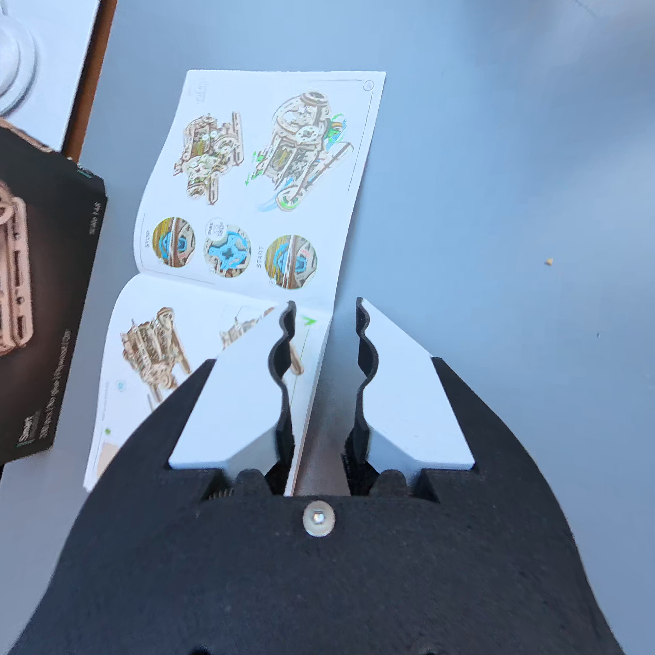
How far is the grey table located at 496,177 from me, looking through this camera?
Roughly 15.2 centimetres

Find the depth of the dark box located at 42,283.
Roughly 17.3 centimetres

I need the depth offset of the spot at 568,101 relative to the spot at 591,612, please.
Roughly 10.4 centimetres

how far away is the spot at 548,360 from the camera in this shot
Roughly 14.1 centimetres

